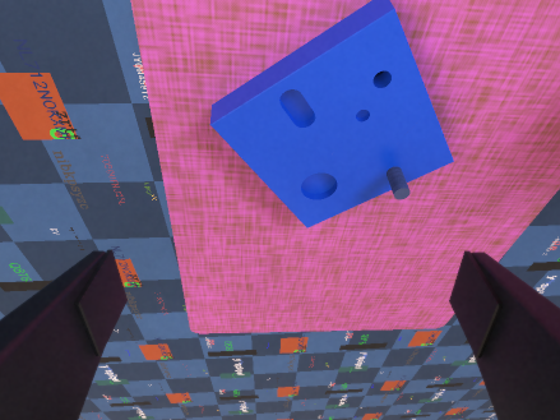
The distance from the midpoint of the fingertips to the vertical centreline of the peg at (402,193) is 0.097 meters.
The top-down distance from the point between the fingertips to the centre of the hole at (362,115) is 0.054 meters.
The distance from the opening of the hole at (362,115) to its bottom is 0.003 meters.
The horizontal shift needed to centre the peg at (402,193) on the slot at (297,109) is 0.073 meters.
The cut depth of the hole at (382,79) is 0.012 meters.
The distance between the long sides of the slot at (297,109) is 0.012 meters.
